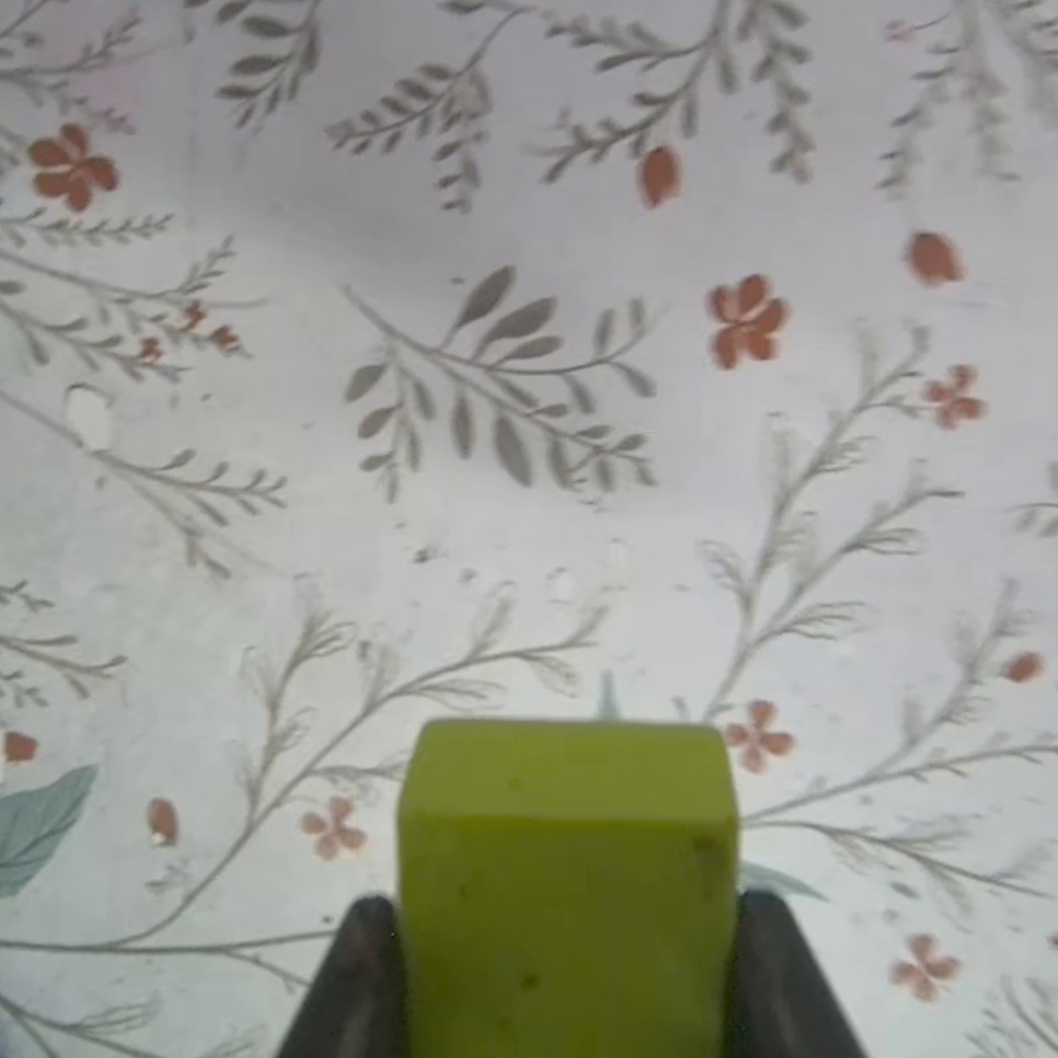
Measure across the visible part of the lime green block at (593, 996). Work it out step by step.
Physical size ≈ 2.7 cm
Endpoints: (409, 996), (724, 996)
Size in the image = 724 - 409 = 315 px
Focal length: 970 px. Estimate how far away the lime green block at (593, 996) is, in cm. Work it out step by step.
Depth = focal length · physical size / size in the image = 970 · 2.7 / 315 = 8.3 cm
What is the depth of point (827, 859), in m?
0.203
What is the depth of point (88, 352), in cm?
18.0
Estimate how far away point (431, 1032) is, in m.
0.084
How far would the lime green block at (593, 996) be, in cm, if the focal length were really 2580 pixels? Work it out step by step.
Depth = focal length · physical size / size in the image = 2580 · 2.7 / 315 = 22.1 cm
